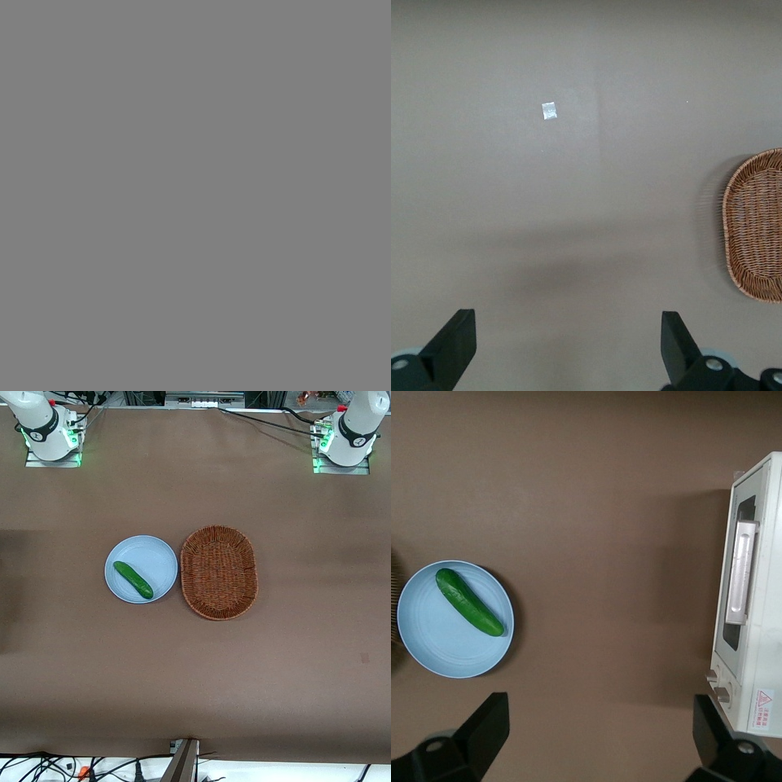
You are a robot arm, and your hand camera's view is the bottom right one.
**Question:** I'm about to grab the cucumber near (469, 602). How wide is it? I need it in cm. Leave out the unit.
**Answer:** 4.1

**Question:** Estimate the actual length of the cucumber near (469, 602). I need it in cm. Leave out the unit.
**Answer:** 15.7

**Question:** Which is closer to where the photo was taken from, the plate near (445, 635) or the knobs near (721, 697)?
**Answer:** knobs

